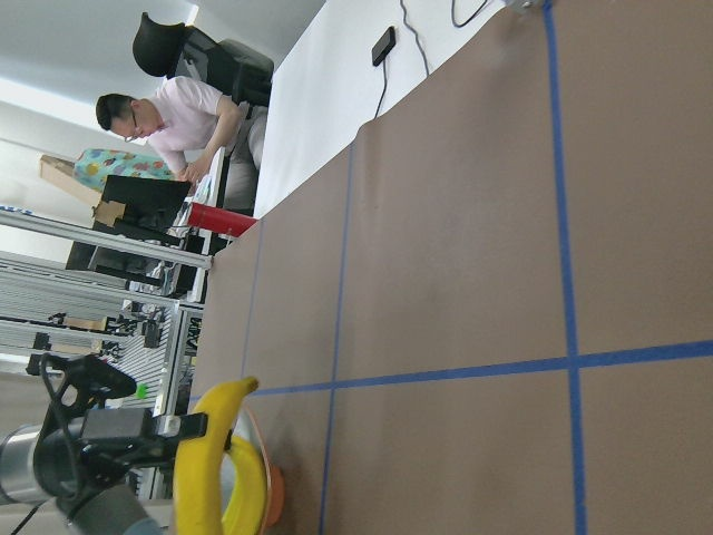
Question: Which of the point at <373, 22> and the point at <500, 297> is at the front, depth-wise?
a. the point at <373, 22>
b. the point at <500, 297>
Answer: b.

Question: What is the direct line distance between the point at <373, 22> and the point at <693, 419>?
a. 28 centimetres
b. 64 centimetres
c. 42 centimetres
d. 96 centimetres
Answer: d.

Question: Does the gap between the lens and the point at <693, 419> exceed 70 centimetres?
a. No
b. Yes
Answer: a.

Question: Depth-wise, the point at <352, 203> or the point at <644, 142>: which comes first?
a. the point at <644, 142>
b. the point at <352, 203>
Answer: a.

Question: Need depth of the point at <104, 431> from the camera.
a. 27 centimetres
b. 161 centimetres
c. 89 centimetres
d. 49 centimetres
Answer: d.

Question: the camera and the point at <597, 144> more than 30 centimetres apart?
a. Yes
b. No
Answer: a.

